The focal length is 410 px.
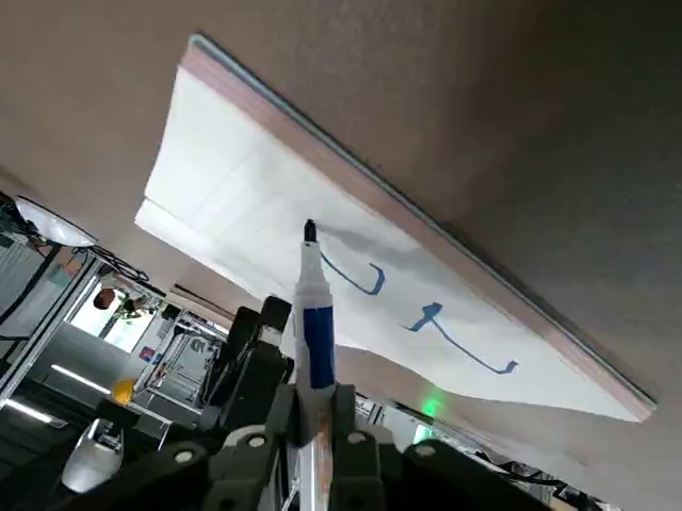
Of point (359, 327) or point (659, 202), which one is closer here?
point (659, 202)

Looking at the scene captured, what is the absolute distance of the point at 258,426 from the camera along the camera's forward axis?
117 millimetres

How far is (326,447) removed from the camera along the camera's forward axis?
0.459 feet

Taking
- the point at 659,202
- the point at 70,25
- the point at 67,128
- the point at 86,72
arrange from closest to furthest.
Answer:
1. the point at 659,202
2. the point at 70,25
3. the point at 86,72
4. the point at 67,128

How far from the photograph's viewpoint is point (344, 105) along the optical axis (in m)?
0.092

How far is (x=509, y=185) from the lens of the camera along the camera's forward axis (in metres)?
0.090

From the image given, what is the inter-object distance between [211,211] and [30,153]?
0.230 m

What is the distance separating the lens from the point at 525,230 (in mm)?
103

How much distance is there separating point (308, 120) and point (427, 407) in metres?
0.666

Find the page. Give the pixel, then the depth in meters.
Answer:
(229, 192), 0.154 meters

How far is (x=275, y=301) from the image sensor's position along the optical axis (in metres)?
0.322

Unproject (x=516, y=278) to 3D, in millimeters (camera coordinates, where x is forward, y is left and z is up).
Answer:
(127, -54, -6)

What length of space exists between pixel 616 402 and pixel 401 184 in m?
0.131

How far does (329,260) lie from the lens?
171 mm

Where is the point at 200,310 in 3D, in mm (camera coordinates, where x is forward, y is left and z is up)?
(884, 304, -114)

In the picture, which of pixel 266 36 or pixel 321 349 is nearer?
pixel 266 36

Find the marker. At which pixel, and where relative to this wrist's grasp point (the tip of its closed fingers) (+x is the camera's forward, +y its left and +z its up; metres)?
(311,309), offset (-0.017, 0.002, 0.037)

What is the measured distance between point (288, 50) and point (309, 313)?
0.082 metres

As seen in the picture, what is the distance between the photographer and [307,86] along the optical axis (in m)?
0.092
